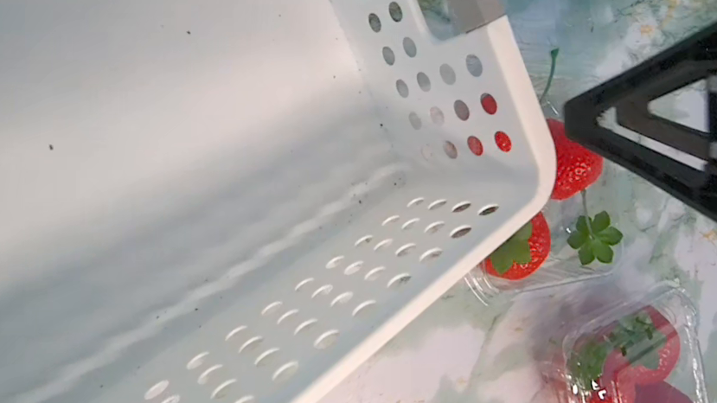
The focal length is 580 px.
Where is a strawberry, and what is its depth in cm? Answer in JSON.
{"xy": [527, 252], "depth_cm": 28.2}
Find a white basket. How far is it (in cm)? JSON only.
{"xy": [3, 172], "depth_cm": 19.7}
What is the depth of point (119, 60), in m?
0.219
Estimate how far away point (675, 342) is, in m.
0.316
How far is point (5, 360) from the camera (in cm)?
19.3
